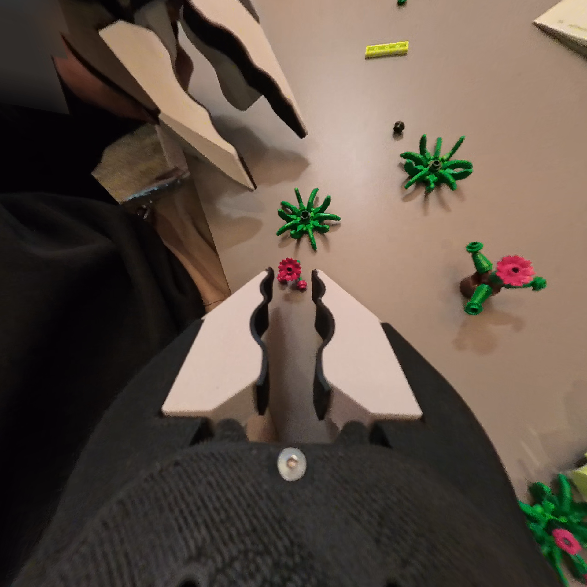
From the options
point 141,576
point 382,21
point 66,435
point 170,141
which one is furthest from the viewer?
point 170,141

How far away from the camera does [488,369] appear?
0.464 feet

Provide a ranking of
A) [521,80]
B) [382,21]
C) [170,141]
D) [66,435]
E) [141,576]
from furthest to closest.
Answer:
[170,141], [382,21], [521,80], [66,435], [141,576]

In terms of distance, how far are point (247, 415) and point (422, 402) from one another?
0.049m

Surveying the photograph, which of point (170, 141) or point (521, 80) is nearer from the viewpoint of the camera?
point (521, 80)

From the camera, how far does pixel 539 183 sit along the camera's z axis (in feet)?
0.512

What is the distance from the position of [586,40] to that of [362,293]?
0.222m

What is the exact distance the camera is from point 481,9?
189 mm

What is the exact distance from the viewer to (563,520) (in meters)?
0.116

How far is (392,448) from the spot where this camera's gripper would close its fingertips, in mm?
111

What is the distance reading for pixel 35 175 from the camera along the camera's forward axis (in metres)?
0.212

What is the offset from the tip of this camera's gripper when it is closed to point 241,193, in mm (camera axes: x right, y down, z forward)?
(-41, -65, 44)

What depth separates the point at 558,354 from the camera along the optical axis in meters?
0.136

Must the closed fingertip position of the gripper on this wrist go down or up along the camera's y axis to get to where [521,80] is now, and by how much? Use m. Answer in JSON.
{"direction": "up", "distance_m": 0.134}

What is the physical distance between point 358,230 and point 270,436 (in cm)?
15.0

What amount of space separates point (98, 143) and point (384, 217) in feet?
0.885

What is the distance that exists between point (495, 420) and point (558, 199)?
140 millimetres

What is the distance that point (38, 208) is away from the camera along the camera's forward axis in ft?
0.552

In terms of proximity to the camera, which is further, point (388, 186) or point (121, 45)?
point (388, 186)

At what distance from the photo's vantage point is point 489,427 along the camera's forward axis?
0.445 feet

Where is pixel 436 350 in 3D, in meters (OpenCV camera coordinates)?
(0.086, 0.034, 0.148)

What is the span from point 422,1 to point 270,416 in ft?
1.127

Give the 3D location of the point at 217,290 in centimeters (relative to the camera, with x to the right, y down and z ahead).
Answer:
(-6.0, -0.2, 19.5)

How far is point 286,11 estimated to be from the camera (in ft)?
0.746

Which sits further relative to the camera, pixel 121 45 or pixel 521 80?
pixel 521 80

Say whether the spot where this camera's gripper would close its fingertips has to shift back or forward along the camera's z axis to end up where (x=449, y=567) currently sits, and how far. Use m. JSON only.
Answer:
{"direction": "back", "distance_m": 0.115}

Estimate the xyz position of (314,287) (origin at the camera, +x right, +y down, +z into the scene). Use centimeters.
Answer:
(1.1, -0.3, 12.6)
